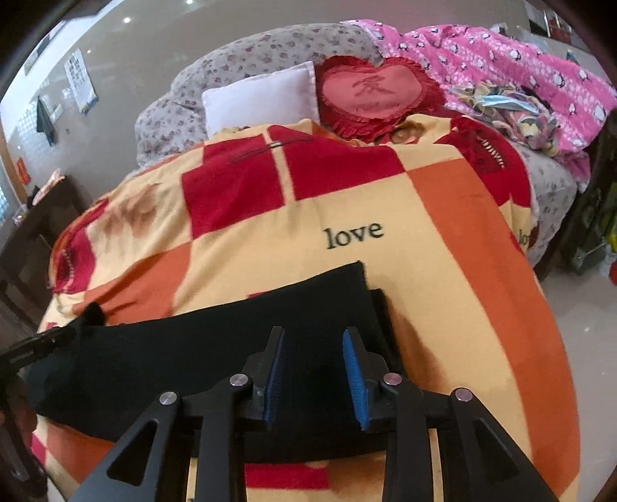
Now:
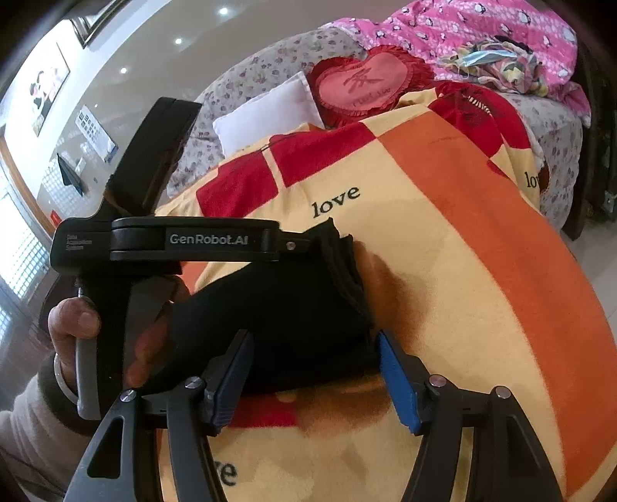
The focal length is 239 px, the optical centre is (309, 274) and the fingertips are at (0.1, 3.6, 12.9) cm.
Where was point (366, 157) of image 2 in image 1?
[393, 191]
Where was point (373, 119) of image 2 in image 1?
[403, 148]
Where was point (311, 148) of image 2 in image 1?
[332, 162]
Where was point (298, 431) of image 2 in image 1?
[332, 493]
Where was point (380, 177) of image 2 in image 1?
[406, 220]
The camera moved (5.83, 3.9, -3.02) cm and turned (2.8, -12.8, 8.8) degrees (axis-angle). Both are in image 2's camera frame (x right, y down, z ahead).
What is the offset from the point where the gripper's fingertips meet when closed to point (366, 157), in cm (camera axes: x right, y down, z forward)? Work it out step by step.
Same point in image 1: (393, 191)
Lens distortion: large, but it has little effect on this depth
With the camera's turn undone = (393, 191) rotated by (-2.8, 12.8, -8.8) degrees = (442, 179)
Parallax in x = 442 - 366 = 76 px
Pixels from centre = 442 - 309 = 133 px
Depth = (focal length * move right - pixels from centre * move ahead) / parallax = (239 * 5.83 - 133 * (-3.02)) / 76 = (1393.37 - (-401.66)) / 76 = 1795.03 / 76 = 23.6 cm
Right of the camera ~ 6.3 cm
Down from the camera ~ -12.9 cm
From the fingertips = (right, down, depth) - fingertips = (6.3, -12.9, 23.6) - (0.1, 3.6, 12.9) = (6.2, -16.5, 10.7) cm
Between the fingers? no
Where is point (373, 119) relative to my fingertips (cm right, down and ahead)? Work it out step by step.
Same point in image 1: (403, 148)
Lens distortion: large, but it has little effect on this depth
With the camera's turn undone = (403, 148) rotated by (-2.8, 12.8, -8.8) degrees = (445, 131)
Parallax in x = 445 - 373 = 72 px
Pixels from centre = 445 - 309 = 136 px
Depth = (focal length * move right - pixels from centre * move ahead) / parallax = (239 * 5.83 - 136 * (-3.02)) / 72 = (1393.37 - (-410.72)) / 72 = 1804.09 / 72 = 25.1 cm
Right of the camera ~ 8.1 cm
Down from the camera ~ -19.9 cm
From the fingertips = (right, down, depth) - fingertips = (8.1, -19.9, 25.1) - (0.1, 3.6, 12.9) = (8.0, -23.5, 12.2) cm
Between the fingers? no
